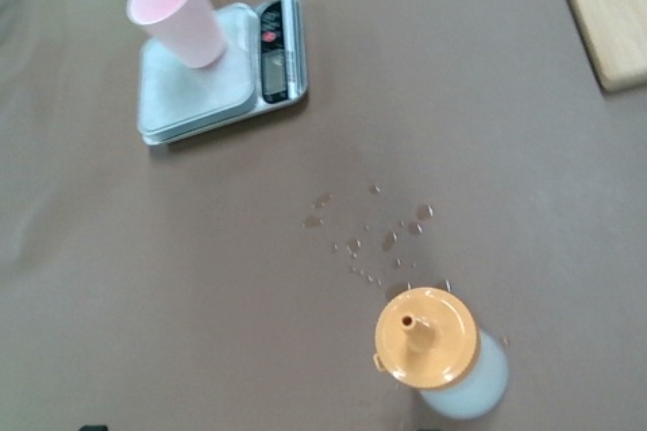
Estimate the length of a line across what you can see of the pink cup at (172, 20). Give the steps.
Actual size: about 7.0 cm
Edge pixels: (148, 33), (210, 2)
Size in pixels = sqrt((210 - 148)^2 + (33 - 2)^2) = 69 px
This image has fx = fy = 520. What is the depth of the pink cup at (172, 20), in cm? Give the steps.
Depth = focal length * actual size / size in pixels = 520 * 7.0 / 69 = 52.8 cm
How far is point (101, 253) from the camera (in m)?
0.600
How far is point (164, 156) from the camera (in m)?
0.613
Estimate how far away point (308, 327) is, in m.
0.474
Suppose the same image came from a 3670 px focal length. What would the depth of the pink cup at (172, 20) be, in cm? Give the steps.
Depth = focal length * actual size / size in pixels = 3670 * 7.0 / 69 = 372.3 cm
